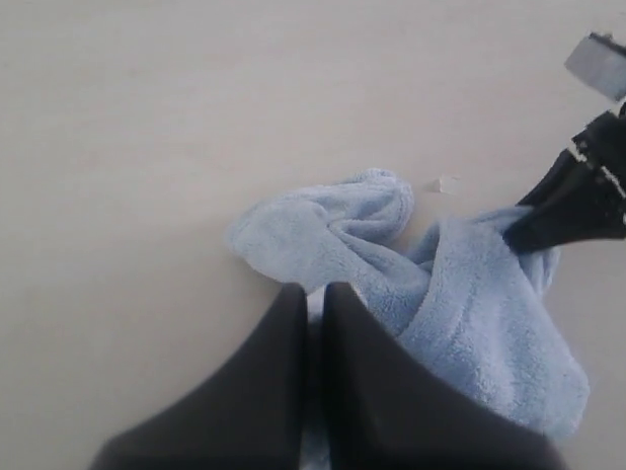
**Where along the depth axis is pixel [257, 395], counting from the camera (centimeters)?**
roughly 7.0 cm

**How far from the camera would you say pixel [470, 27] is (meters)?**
roughly 0.538 m

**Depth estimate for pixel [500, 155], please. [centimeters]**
roughly 46.5 cm

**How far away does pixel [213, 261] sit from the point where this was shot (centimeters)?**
roughly 43.0 cm

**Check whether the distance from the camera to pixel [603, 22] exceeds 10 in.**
yes

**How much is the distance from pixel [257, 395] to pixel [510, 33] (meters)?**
roughly 0.565 m

